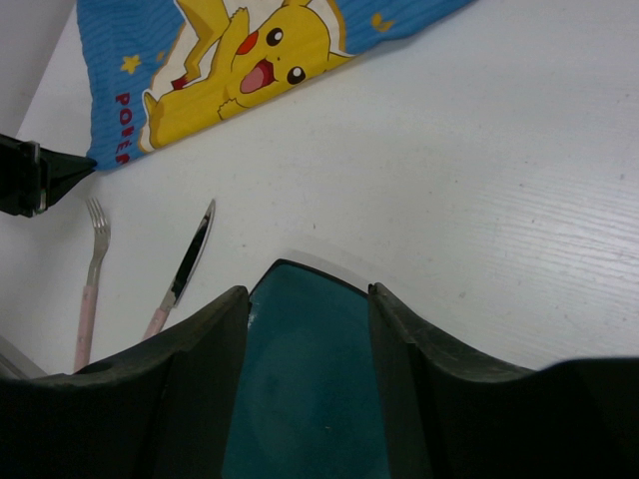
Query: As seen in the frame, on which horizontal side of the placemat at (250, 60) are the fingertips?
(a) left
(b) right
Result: b
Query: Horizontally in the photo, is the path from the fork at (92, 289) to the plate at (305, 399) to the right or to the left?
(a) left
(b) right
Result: b
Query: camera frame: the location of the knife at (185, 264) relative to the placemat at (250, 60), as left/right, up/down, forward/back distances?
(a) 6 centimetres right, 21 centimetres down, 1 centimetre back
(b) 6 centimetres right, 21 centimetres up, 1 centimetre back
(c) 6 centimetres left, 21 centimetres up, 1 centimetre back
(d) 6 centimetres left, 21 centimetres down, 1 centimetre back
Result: d
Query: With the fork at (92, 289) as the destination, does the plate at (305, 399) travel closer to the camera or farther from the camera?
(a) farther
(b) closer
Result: a
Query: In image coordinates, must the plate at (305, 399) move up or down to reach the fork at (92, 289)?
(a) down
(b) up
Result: b
